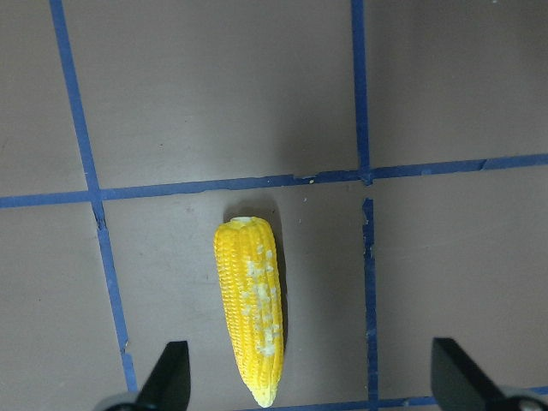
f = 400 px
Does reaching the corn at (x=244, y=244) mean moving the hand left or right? left
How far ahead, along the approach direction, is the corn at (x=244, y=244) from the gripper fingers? around 6.3in
